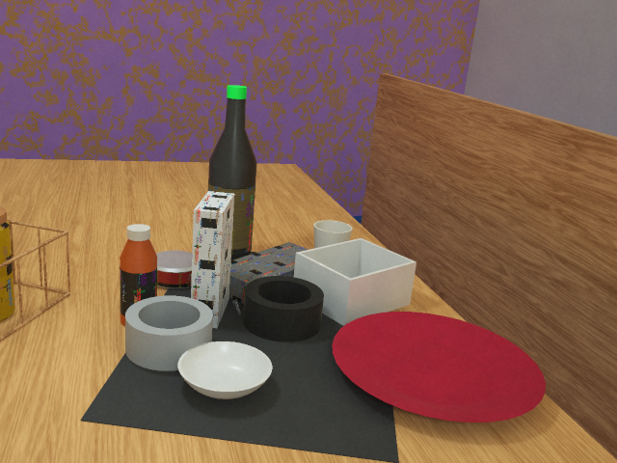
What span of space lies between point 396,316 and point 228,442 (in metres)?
0.350

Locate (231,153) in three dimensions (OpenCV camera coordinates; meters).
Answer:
(-0.118, -0.119, 0.961)

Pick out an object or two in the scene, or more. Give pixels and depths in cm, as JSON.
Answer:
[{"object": "plate", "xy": [439, 367], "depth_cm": 80.9}, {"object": "bottle", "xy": [235, 170], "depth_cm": 96.3}]

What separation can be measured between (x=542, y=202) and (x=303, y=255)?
1.574 ft

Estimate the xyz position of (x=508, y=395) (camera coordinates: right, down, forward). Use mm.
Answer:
(234, 193, 750)

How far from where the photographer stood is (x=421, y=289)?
41.36 inches

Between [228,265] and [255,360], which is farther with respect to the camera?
[228,265]

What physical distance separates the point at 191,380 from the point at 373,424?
0.686 ft

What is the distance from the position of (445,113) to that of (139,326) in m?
0.976

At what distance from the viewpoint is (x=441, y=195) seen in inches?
58.97

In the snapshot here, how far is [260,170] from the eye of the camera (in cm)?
173.0

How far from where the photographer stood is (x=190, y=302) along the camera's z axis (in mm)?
815

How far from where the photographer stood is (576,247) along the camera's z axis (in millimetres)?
1069

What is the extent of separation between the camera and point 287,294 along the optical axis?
0.916 meters

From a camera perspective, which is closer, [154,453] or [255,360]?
[154,453]

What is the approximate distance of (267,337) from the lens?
83.8 cm

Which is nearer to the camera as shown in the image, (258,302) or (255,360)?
(255,360)

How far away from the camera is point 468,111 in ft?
4.536
